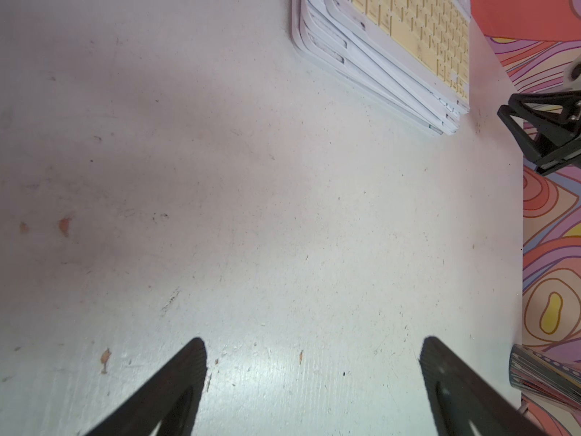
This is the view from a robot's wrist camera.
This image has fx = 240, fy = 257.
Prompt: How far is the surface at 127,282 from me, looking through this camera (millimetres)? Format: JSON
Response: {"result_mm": 133}

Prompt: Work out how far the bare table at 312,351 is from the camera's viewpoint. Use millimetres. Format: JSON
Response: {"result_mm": 196}

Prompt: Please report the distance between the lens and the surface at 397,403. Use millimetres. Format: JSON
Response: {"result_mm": 256}

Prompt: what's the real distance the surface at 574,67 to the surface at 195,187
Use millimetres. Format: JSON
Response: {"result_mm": 519}

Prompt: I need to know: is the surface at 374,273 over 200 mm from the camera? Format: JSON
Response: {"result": true}

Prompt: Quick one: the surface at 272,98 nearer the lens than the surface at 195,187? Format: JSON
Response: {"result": false}

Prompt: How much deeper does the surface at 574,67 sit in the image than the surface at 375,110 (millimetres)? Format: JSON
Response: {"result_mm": 63}

